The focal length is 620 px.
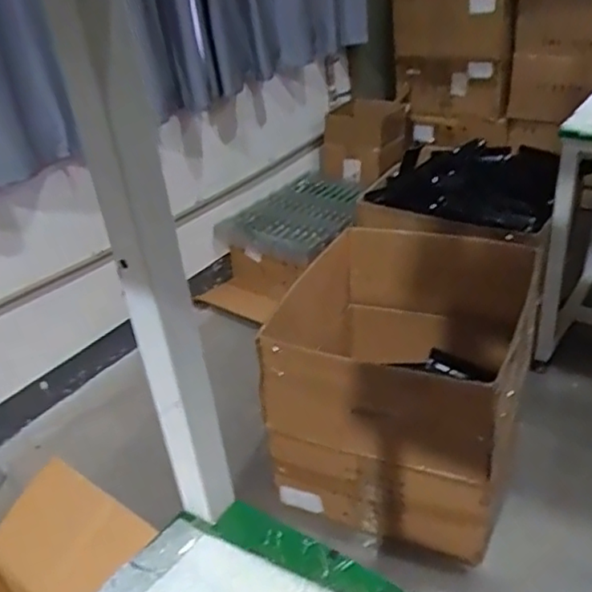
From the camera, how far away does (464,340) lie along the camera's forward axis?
1793mm

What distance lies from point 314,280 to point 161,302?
1039 mm

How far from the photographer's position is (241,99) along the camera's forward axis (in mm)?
2544

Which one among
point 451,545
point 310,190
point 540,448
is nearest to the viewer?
point 451,545

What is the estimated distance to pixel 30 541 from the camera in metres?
0.940

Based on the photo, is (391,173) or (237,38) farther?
(237,38)

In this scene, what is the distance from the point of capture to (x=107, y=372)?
80.44 inches

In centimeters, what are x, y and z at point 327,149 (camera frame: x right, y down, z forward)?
(14.7, -68.1, 290.5)

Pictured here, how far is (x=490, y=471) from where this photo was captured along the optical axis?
1.294 metres

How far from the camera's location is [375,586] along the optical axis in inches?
22.54

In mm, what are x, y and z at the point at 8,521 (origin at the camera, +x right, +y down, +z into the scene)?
(-435, 340, 945)

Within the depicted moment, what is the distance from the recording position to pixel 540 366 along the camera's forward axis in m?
1.996

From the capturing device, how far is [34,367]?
1.947 metres

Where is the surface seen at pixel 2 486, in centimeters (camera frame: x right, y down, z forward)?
(-85.7, 55.5, 182.1)

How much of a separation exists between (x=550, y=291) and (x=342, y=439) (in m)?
0.864

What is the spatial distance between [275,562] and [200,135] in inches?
72.06

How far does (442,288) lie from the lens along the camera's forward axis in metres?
1.816

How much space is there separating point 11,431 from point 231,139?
4.297 ft

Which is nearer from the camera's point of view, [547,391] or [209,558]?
[209,558]

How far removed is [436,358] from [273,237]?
36.12 inches

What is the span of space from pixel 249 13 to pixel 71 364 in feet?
5.116

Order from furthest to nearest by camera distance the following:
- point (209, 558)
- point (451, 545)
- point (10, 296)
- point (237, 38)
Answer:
1. point (237, 38)
2. point (10, 296)
3. point (451, 545)
4. point (209, 558)
